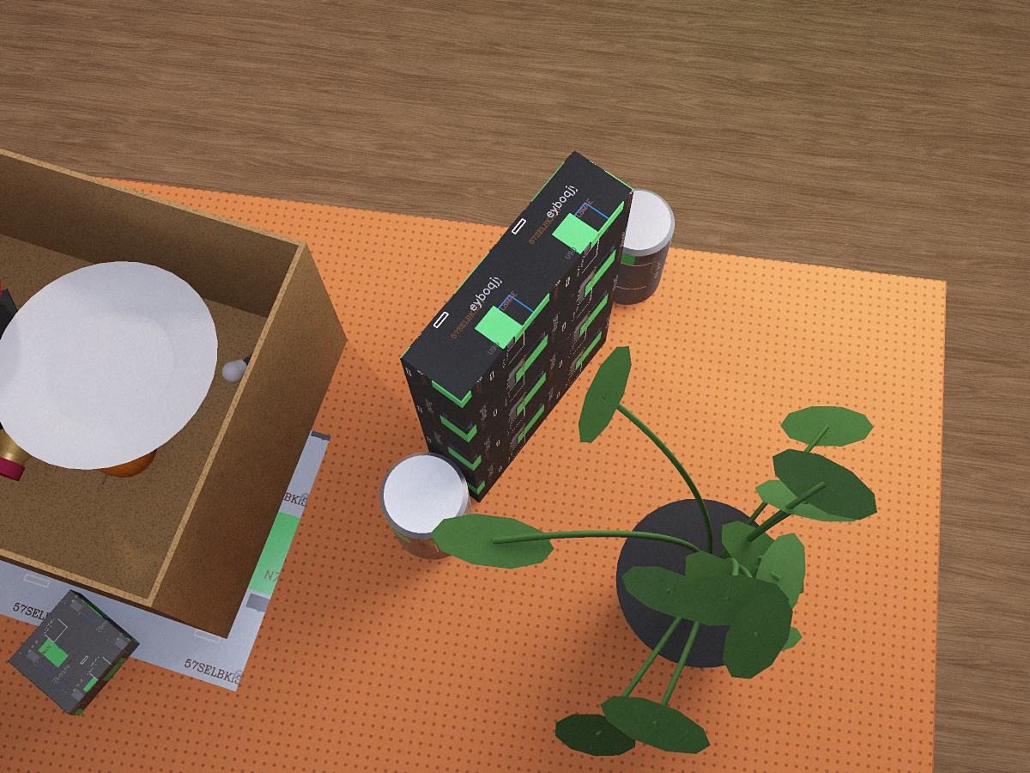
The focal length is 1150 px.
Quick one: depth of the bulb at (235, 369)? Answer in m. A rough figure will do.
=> Depth: 1.08 meters.
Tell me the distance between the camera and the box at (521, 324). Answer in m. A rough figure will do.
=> Estimated at 0.79 meters.
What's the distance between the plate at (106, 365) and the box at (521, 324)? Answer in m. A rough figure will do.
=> I'd say 0.38 meters.
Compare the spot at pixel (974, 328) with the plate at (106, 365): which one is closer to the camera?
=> Closer: the plate at (106, 365)
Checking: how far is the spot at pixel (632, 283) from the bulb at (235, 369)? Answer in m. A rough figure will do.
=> Close to 0.38 meters.
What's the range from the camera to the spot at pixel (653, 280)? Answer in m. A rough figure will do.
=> Approximately 1.08 meters.
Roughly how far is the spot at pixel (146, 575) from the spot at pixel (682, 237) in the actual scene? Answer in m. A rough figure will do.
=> That's roughly 1.28 meters.
